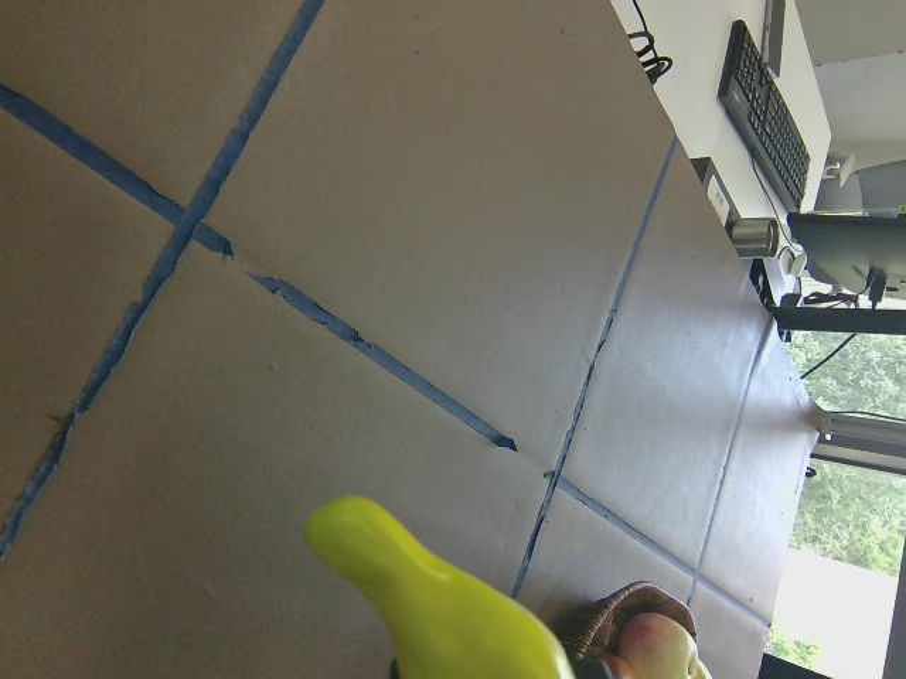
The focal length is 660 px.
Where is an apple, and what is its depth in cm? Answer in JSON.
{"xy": [656, 644], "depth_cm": 65.8}
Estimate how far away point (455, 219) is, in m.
0.47
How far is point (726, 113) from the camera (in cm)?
104.9
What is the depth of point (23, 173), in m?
0.28
